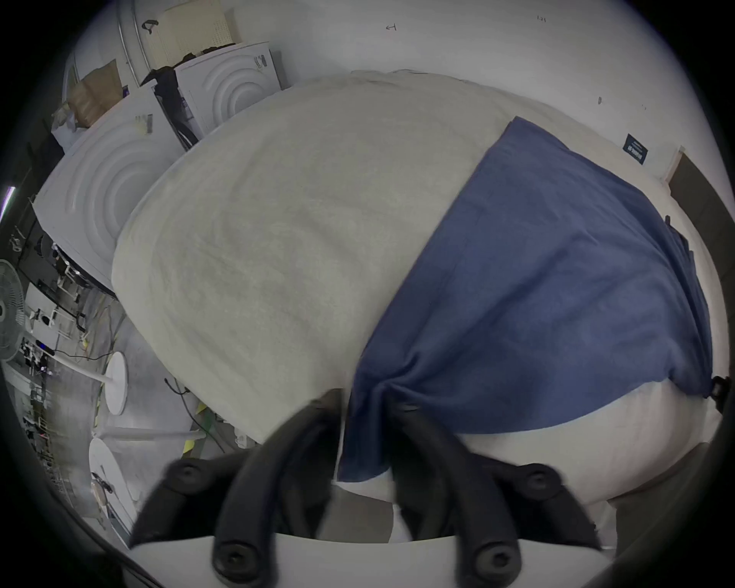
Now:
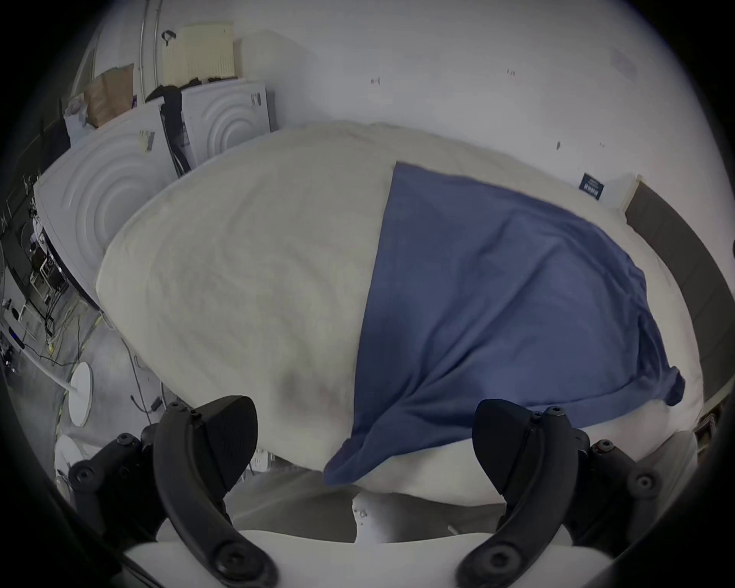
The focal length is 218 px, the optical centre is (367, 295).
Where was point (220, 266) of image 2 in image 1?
[220, 244]
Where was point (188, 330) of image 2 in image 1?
[188, 330]
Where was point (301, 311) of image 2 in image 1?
[319, 300]
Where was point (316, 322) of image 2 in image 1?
[341, 318]
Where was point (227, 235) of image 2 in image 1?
[229, 204]
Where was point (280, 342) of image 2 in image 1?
[293, 348]
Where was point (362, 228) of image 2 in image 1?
[397, 179]
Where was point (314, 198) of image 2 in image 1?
[332, 147]
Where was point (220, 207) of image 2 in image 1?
[224, 173]
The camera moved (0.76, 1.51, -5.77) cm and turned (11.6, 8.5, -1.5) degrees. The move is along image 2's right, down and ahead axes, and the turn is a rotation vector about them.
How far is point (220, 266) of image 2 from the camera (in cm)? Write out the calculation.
Match in image 1: (220, 244)
Lens distortion: too large to triangulate
Depth by eye ≈ 21.5 cm
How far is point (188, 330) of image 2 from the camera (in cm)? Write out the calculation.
Match in image 1: (188, 330)
Lens distortion: too large to triangulate
Depth by eye ≈ 16.5 cm
